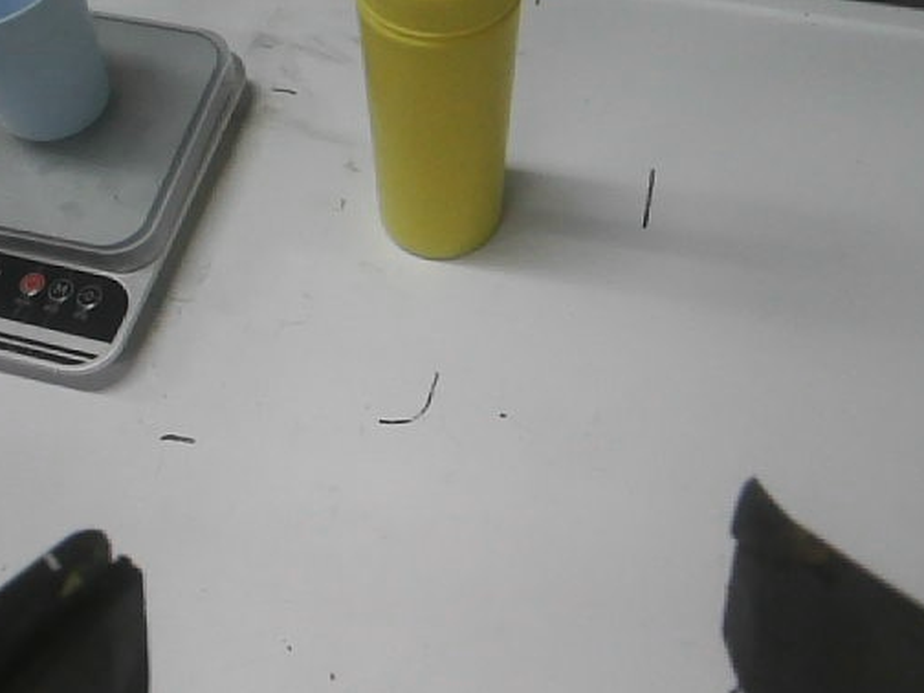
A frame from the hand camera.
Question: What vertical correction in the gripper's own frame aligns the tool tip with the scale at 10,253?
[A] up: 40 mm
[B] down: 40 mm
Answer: B

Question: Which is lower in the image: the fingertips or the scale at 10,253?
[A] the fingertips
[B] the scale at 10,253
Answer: A

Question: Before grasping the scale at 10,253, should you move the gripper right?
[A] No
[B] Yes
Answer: A

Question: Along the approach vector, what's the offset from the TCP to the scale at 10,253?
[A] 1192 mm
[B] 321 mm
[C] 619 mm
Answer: B

